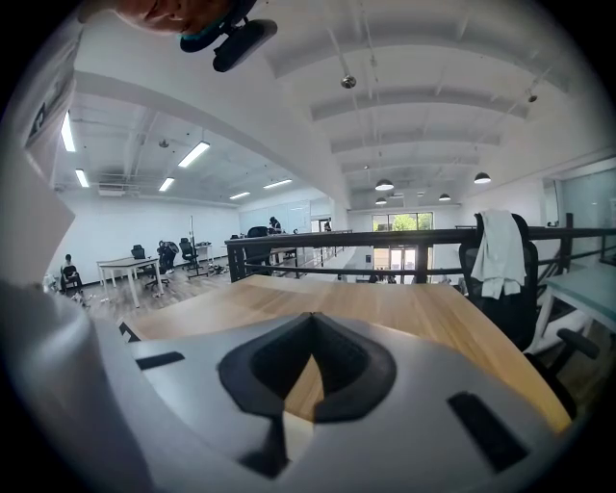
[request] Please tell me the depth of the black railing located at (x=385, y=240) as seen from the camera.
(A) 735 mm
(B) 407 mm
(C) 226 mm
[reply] (A) 735 mm
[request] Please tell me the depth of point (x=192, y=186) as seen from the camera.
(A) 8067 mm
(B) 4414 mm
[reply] (B) 4414 mm
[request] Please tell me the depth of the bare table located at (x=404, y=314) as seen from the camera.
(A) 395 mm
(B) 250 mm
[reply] (A) 395 mm
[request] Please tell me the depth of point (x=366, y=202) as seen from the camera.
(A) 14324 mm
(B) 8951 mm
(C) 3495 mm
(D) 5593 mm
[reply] (D) 5593 mm
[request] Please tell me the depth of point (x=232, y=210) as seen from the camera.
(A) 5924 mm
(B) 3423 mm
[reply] (A) 5924 mm
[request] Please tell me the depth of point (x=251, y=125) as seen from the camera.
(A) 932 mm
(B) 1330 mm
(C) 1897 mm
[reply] (B) 1330 mm
